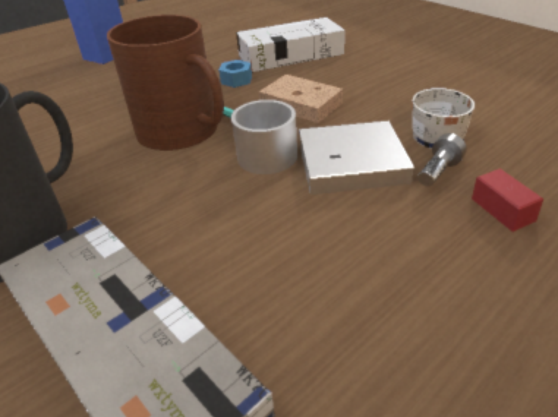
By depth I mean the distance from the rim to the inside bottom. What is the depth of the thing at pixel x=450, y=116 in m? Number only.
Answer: 0.03
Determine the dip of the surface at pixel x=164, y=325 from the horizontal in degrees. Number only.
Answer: 0
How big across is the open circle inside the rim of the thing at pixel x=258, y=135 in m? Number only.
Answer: 0.05
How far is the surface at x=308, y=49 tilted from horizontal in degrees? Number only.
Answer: 90
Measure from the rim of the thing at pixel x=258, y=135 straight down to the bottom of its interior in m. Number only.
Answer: 0.04
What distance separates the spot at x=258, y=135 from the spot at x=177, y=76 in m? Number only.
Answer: 0.10
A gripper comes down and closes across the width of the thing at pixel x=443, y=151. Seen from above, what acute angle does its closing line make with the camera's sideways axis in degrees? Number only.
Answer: 41
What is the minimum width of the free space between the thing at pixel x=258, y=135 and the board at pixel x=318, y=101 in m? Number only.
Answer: 0.05
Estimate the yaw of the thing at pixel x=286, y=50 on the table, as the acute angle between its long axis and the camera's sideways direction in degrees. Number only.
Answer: 20
